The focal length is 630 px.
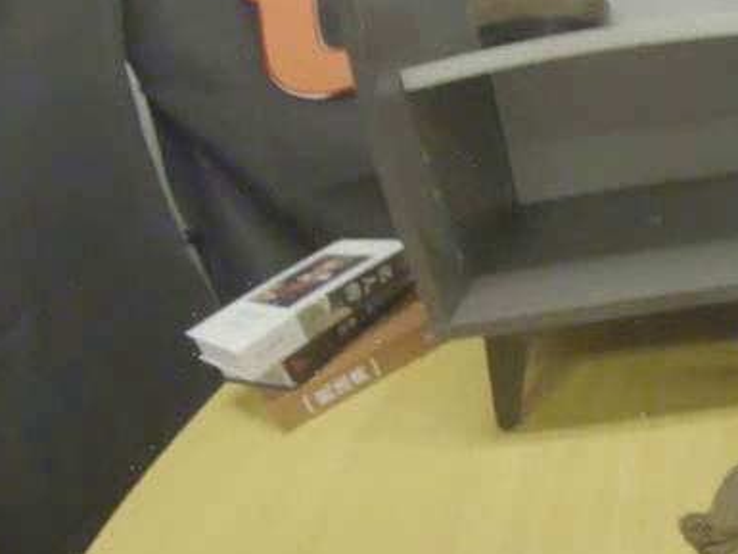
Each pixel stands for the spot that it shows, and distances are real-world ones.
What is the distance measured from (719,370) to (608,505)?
0.196 meters

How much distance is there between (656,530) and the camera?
339 mm

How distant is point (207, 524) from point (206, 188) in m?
0.664

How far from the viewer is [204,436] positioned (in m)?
0.744

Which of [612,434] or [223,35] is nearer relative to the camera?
[612,434]

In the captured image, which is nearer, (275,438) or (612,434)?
(612,434)

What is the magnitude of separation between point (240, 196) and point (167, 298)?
24.5 cm

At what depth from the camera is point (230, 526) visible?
1.794 ft

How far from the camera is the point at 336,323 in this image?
672mm

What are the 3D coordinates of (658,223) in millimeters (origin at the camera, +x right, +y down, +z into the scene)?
(256, -60, 522)

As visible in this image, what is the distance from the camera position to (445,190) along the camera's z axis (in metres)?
0.503

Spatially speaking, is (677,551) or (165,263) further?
(165,263)

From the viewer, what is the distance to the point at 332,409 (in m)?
0.679

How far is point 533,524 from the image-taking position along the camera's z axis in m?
0.396

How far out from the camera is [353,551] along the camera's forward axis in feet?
1.465

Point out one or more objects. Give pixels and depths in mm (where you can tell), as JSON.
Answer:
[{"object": "shoe cabinet", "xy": [625, 27]}, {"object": "table", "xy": [361, 528], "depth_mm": 472}]

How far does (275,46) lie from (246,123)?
13.9cm

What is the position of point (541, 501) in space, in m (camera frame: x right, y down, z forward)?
(0.117, 0.187, 0.419)
